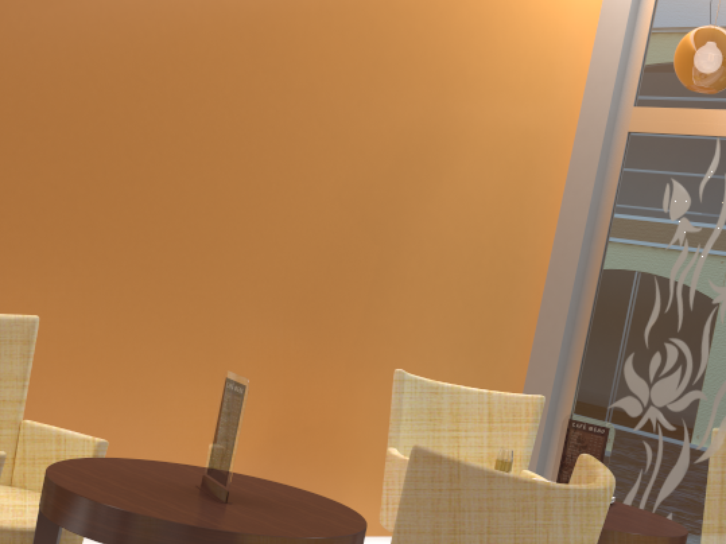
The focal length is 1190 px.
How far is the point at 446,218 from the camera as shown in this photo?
617 centimetres

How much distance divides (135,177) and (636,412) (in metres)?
3.01

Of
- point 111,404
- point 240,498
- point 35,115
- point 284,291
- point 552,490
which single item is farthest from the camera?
point 284,291

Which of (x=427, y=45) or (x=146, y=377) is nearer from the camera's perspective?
(x=146, y=377)

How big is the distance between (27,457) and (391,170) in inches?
100

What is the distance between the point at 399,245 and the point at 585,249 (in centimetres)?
130

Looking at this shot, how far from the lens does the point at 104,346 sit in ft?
16.0

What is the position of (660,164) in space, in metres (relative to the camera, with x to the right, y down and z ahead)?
(1.63, -0.58, 6.48)

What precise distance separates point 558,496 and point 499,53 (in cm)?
418

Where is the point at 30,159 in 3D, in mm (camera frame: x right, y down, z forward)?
(-1243, -418, 4570)

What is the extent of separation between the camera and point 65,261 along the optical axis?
472 centimetres

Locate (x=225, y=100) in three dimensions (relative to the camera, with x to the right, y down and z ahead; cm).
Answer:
(-58, -73, 514)

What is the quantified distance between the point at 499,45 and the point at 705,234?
1470 millimetres

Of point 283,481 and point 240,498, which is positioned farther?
point 283,481

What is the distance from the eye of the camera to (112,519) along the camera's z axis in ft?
9.39

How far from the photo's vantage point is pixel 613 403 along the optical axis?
645 centimetres

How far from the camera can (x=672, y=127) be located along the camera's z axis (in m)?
6.46

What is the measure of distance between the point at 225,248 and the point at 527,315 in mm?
2163

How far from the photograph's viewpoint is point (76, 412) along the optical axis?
4.83m

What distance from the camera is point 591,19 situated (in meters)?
6.80

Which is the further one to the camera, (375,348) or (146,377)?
(375,348)

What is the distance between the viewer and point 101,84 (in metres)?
4.74

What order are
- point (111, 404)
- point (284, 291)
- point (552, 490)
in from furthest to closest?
point (284, 291) > point (111, 404) > point (552, 490)
